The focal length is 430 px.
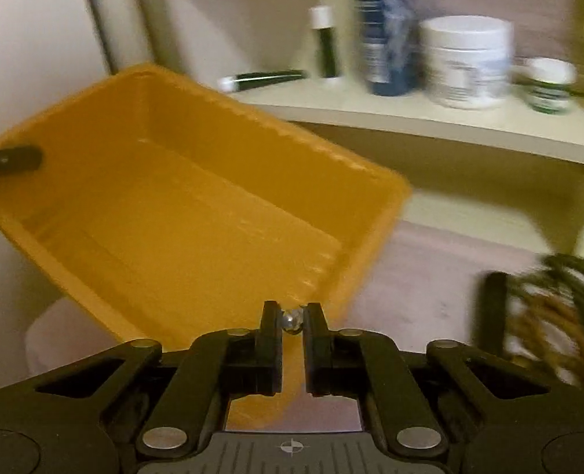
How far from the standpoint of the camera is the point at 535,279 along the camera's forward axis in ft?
0.864

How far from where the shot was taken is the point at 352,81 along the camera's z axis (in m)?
0.362

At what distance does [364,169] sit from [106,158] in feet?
0.730

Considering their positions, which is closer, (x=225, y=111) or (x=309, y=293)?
(x=309, y=293)

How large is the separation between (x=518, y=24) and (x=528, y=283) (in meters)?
0.191

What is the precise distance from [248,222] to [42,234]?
0.166 m

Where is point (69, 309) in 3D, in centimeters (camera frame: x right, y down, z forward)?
(-19.0, 6.5, 33.4)

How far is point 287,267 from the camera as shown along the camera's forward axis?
316mm

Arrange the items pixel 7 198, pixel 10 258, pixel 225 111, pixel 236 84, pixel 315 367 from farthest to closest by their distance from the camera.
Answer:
pixel 10 258, pixel 236 84, pixel 225 111, pixel 7 198, pixel 315 367

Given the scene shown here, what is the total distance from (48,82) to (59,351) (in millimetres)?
342

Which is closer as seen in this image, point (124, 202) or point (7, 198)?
point (7, 198)

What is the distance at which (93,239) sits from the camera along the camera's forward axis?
307 mm

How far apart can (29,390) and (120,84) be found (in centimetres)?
33.3

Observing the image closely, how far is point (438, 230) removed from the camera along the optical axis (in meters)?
0.333

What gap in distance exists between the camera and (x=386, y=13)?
0.911 feet

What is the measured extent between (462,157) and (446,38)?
0.475 ft

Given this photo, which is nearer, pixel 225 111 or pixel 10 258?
pixel 225 111

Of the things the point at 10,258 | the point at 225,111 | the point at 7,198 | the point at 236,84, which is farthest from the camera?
the point at 10,258

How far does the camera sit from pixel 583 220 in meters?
0.253

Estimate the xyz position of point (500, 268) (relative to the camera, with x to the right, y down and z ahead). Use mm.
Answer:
(150, 24, 287)

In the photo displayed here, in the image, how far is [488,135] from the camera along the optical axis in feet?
0.843

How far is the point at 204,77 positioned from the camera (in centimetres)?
38.6

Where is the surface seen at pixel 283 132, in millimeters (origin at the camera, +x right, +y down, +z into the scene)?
(-7, -78, 318)
